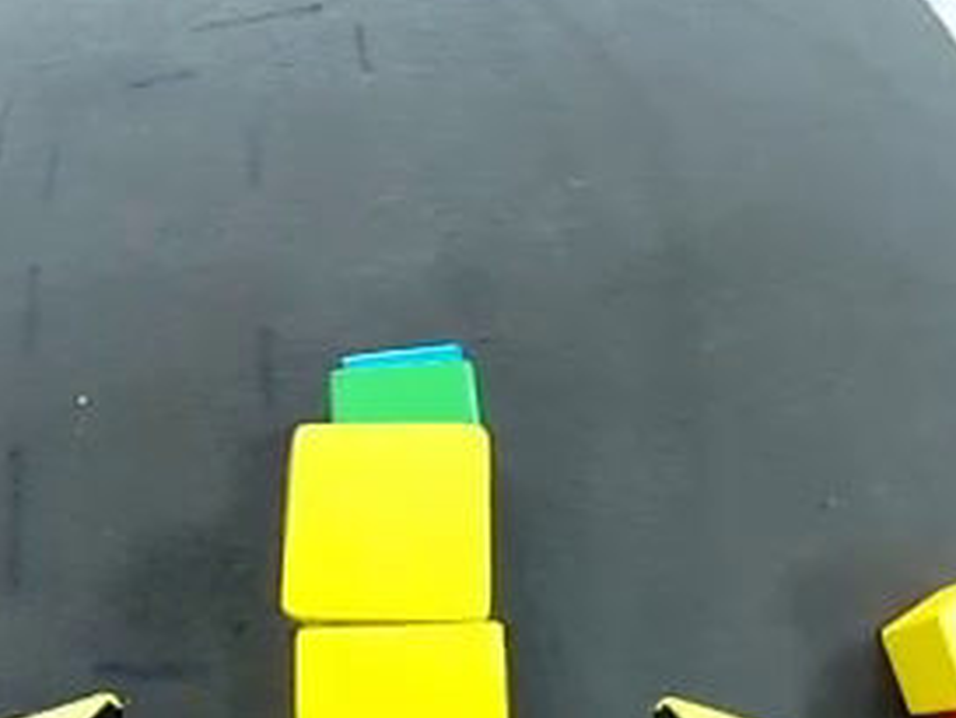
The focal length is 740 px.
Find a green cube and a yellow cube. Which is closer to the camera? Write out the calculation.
Green cube: at (432, 390), depth ≈ 15.1 cm
Yellow cube: at (400, 705), depth ≈ 10.4 cm
Comparison: 10.4 < 15.1
Answer: yellow cube
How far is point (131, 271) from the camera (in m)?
0.241
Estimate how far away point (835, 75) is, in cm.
26.8
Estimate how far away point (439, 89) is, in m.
0.266
